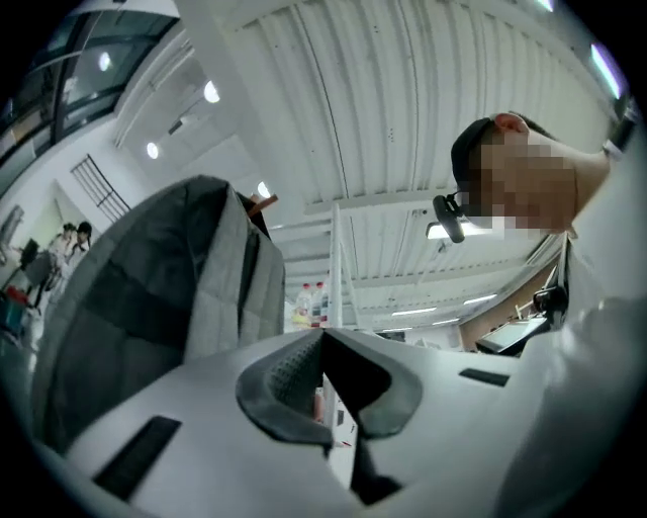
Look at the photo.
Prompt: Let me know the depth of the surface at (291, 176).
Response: Around 1.36 metres

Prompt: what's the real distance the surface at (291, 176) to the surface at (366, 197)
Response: Around 0.81 metres

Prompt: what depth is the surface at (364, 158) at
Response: Around 1.27 metres

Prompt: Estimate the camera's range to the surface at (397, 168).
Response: Around 1.31 metres

